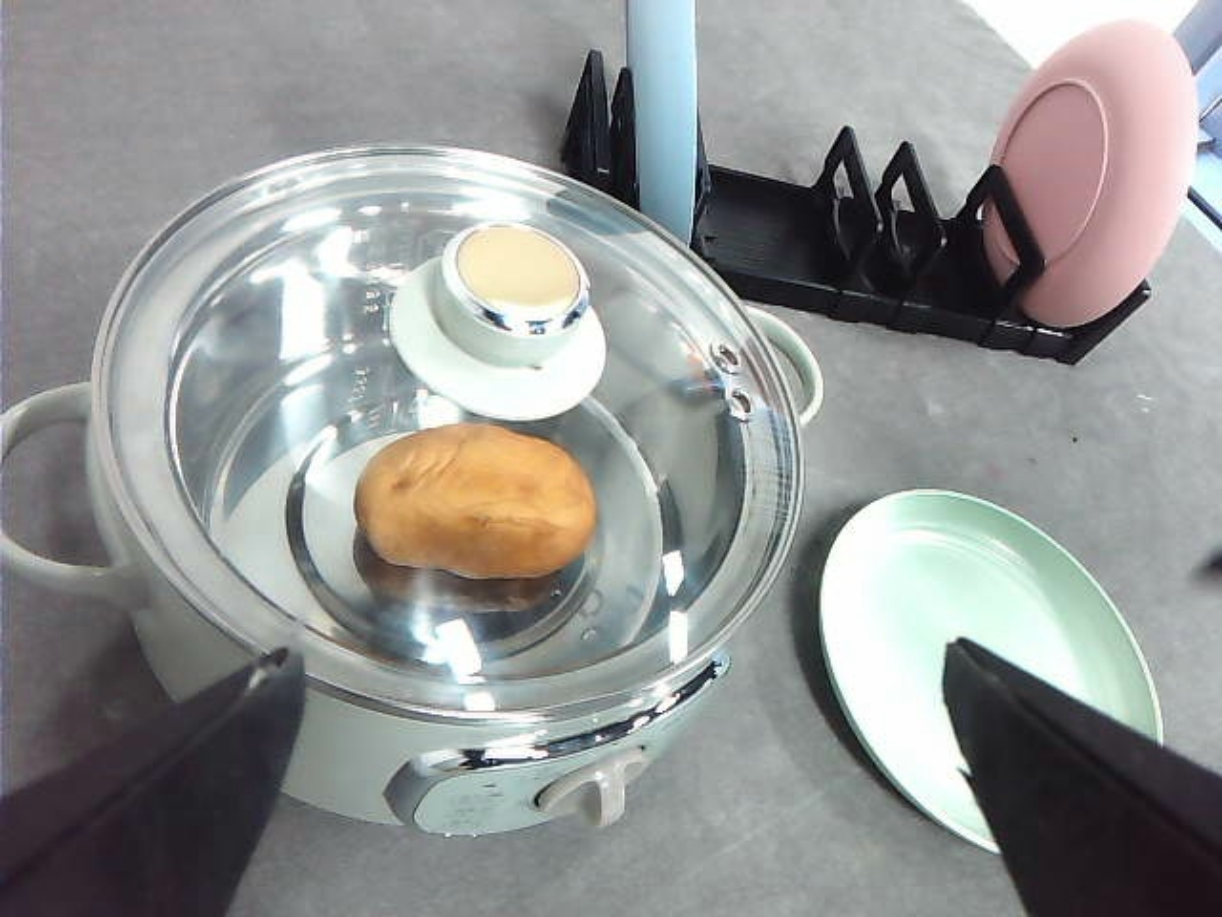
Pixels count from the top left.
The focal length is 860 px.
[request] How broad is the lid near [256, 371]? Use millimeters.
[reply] 239 mm
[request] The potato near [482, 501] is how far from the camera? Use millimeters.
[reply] 330 mm
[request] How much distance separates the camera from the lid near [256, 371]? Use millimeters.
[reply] 344 mm
